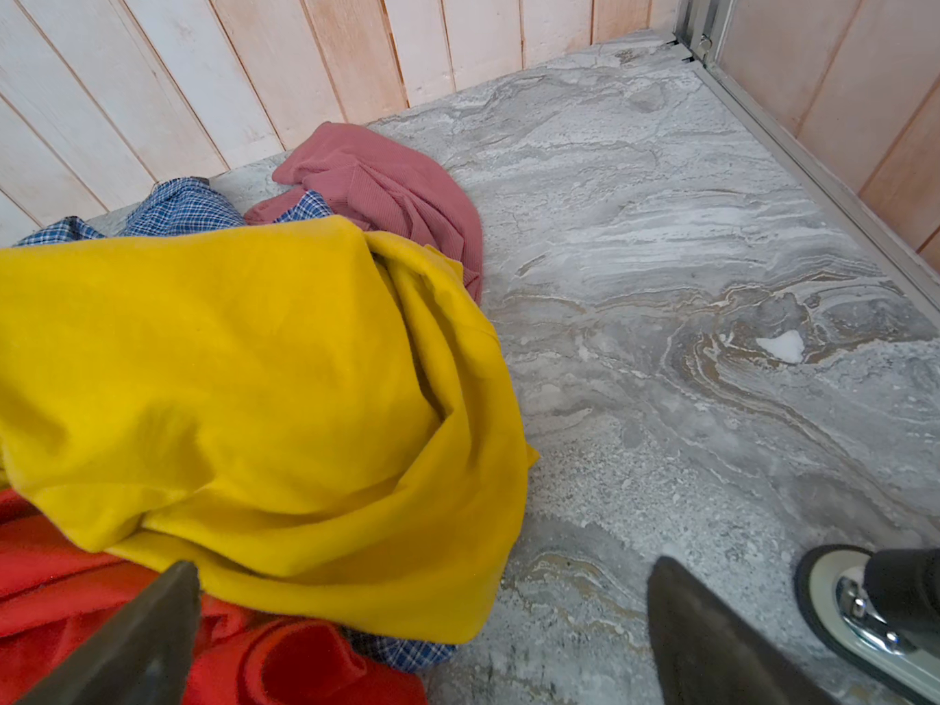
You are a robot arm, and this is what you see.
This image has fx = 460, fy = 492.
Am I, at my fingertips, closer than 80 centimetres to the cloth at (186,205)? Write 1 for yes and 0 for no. 1
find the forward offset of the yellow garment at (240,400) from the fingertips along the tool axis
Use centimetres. 6.0 centimetres
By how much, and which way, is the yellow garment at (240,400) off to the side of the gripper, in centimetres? Left 5.6 centimetres
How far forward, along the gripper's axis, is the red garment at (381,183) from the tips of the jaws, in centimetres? 28.2 centimetres
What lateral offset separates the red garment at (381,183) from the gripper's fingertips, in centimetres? Left 2.5 centimetres
